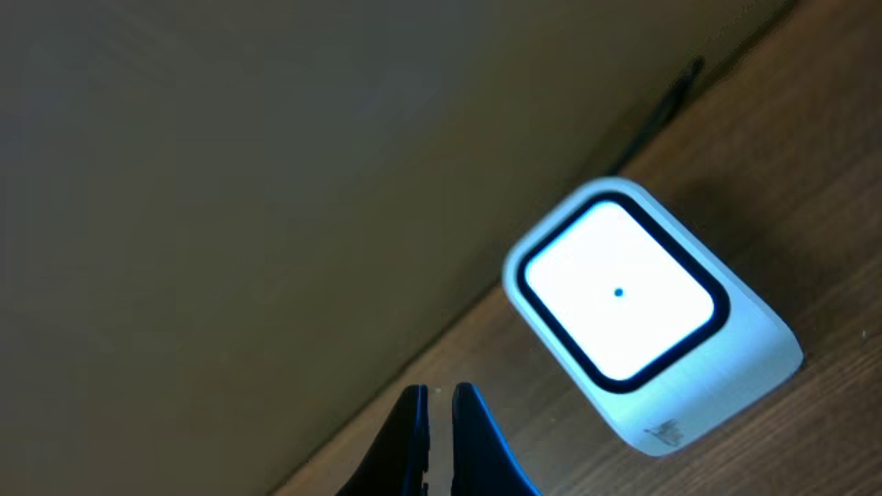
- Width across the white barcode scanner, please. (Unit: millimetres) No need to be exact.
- 88 millimetres.
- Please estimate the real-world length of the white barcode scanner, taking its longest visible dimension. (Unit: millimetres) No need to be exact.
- 138 millimetres.
